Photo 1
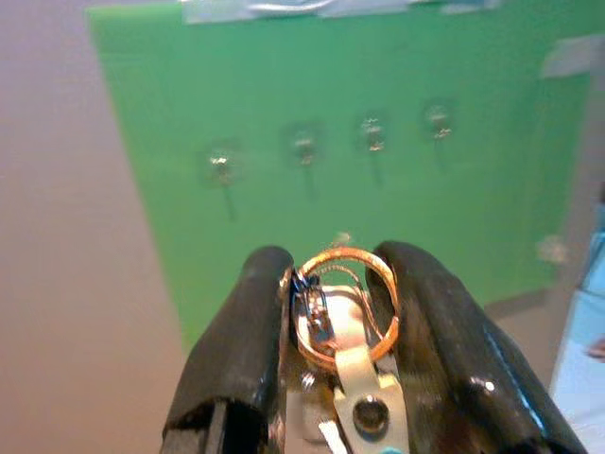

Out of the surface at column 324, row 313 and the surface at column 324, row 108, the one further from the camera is the surface at column 324, row 108.
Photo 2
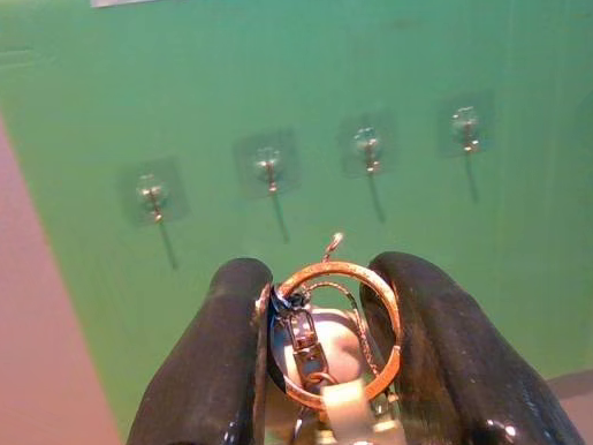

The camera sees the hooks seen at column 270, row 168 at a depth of 389 millimeters.
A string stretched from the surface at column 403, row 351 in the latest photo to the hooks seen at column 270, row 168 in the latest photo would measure 319 millimeters.
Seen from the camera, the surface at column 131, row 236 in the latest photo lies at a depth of 390 millimeters.
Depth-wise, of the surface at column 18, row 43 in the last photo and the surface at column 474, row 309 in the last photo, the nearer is the surface at column 474, row 309 in the last photo.
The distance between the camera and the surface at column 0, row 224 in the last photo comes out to 377 millimeters.
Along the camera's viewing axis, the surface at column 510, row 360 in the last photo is 63 millimeters out.
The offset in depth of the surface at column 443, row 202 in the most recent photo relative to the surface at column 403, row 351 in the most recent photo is 347 millimeters.
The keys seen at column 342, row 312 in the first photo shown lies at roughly 87 millimeters from the camera.
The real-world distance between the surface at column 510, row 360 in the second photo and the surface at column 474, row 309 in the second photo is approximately 10 millimeters.
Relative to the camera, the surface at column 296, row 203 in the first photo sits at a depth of 462 millimeters.
